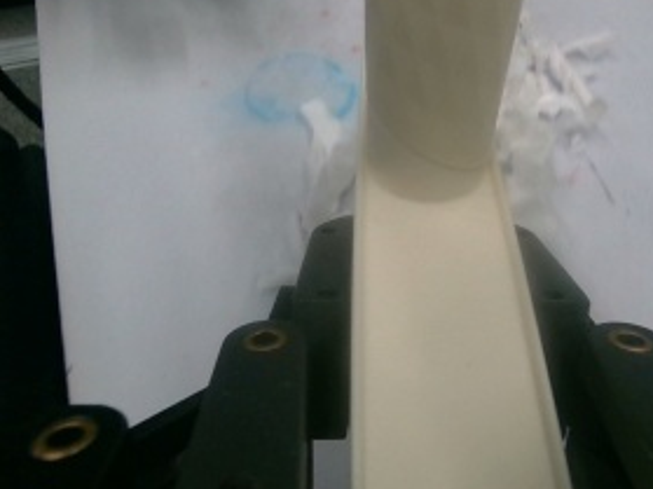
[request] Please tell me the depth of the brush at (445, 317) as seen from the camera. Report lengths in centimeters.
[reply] 7.8 cm
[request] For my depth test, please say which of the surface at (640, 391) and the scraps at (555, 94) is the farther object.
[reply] the scraps at (555, 94)
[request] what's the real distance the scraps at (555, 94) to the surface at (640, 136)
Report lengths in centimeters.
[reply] 4.0 cm
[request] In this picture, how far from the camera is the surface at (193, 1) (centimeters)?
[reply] 25.6 cm
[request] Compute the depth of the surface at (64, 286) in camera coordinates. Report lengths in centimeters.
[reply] 18.4 cm
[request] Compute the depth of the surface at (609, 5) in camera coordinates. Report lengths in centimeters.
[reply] 25.0 cm
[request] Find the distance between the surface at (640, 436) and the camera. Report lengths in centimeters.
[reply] 5.2 cm
